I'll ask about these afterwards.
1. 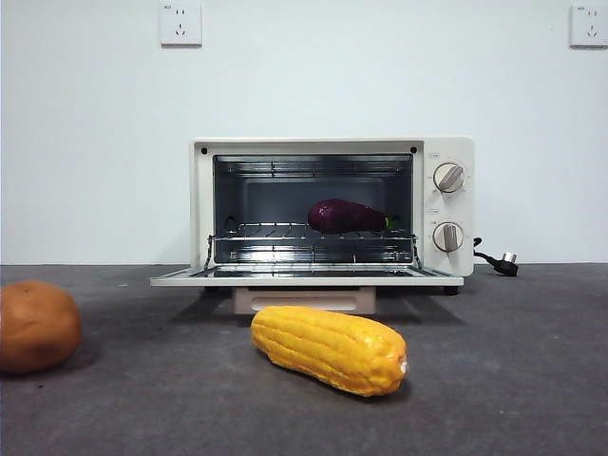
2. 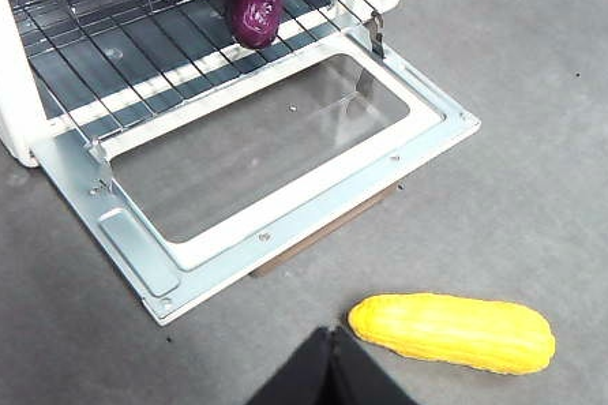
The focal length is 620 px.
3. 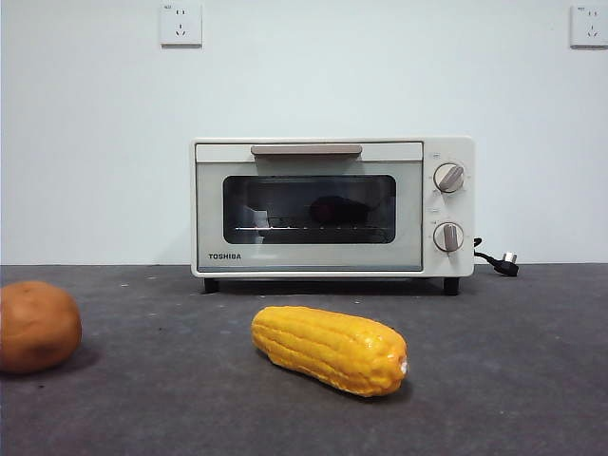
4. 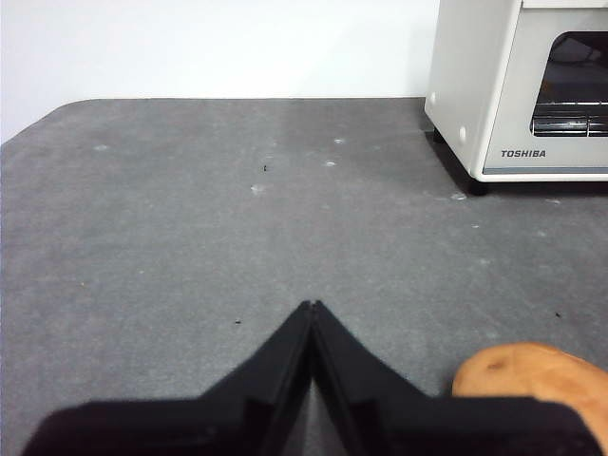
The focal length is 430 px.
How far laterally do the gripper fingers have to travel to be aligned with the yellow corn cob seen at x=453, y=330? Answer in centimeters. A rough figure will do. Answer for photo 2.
Right: 8 cm.
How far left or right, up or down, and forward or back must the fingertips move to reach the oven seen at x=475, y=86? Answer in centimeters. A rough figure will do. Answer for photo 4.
Right: 15 cm, then up: 5 cm, then forward: 32 cm.
